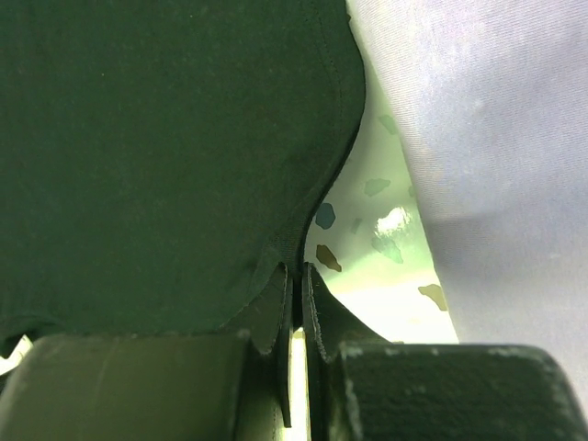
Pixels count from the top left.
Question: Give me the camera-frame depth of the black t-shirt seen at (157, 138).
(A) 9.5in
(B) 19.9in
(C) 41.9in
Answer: A

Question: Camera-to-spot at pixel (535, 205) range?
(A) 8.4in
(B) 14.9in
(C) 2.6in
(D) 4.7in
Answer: D

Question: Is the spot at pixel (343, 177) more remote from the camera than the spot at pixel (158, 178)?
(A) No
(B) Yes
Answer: A

